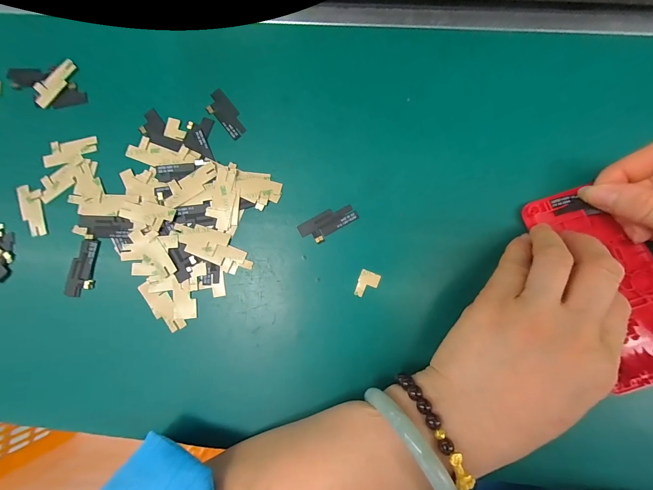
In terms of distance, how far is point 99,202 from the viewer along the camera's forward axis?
0.214 meters

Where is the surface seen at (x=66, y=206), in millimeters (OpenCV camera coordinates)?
(-188, -28, 215)

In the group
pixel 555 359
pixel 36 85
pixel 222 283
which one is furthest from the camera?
pixel 36 85

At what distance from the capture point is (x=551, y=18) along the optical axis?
21.6 cm

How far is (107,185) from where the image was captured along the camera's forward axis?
0.216m

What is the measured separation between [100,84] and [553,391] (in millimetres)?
346

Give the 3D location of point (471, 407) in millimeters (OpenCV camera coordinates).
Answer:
(69, 78, 142)

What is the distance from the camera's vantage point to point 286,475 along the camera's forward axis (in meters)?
0.145

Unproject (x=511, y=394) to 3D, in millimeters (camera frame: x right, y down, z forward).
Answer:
(87, 71, 140)

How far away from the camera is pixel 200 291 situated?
8.09 inches

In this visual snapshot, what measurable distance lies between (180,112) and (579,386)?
0.947 feet

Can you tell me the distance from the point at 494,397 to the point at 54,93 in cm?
35.2

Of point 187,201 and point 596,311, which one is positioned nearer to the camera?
point 596,311

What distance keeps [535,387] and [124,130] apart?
30.1 centimetres

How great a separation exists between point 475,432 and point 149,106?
0.291 meters

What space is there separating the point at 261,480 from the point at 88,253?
0.609 ft

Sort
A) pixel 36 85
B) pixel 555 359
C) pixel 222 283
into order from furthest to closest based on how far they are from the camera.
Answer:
pixel 36 85
pixel 222 283
pixel 555 359

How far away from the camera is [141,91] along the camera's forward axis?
0.224 metres

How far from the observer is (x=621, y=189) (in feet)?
0.565

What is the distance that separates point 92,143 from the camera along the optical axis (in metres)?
0.220

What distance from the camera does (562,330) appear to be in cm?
13.9

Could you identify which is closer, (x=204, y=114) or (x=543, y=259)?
(x=543, y=259)

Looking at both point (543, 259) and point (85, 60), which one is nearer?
point (543, 259)
